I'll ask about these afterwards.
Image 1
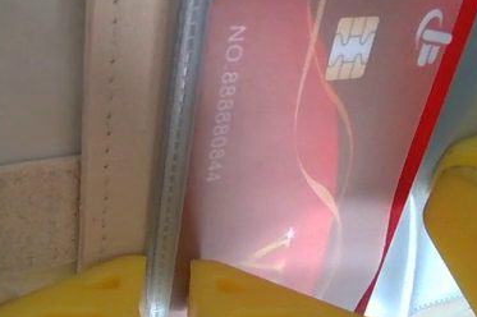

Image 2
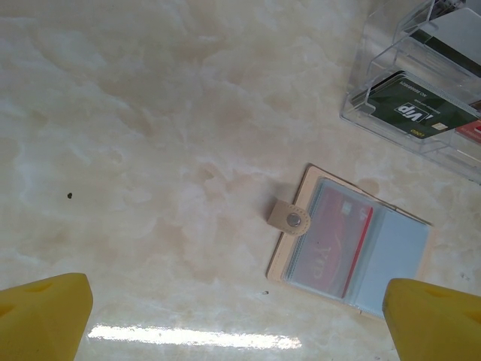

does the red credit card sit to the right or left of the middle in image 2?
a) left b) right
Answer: b) right
